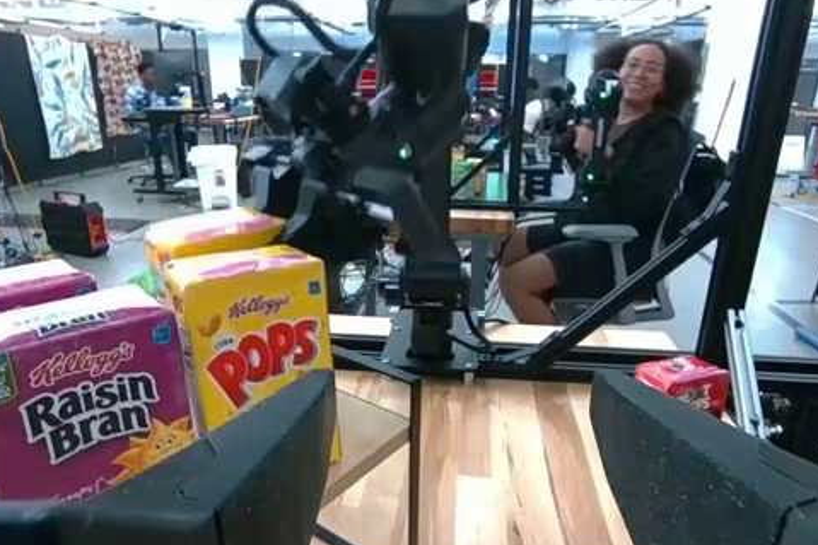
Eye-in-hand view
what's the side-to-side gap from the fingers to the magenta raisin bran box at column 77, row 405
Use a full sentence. In the left-right direction, the magenta raisin bran box at column 77, row 405 is displaced from the claw by 14.2 centimetres left.
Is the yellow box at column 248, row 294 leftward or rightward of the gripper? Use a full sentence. Aligning the TCP with the yellow box at column 248, row 294 requires a shift to the left.
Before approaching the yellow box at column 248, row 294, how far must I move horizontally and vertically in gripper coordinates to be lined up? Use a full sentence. The in-plane displacement from the gripper axis to the yellow box at column 248, row 294 amounts to 9.5 centimetres left and 3.5 centimetres down.
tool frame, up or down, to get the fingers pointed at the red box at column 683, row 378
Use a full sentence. For pointing at the red box at column 683, row 378, the required vertical shift in the end effector's frame is down.
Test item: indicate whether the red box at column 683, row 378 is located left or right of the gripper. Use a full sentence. The red box at column 683, row 378 lies to the gripper's right.
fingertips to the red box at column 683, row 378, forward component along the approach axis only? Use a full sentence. The along-axis distance from the fingertips to the red box at column 683, row 378 works out to 33.9 centimetres.
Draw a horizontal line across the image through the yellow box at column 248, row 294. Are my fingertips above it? No.
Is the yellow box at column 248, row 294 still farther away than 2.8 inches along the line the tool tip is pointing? Yes
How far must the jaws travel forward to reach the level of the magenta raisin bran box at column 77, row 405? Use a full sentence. The gripper's remaining advance to be level with the magenta raisin bran box at column 77, row 405 is 8.7 centimetres.
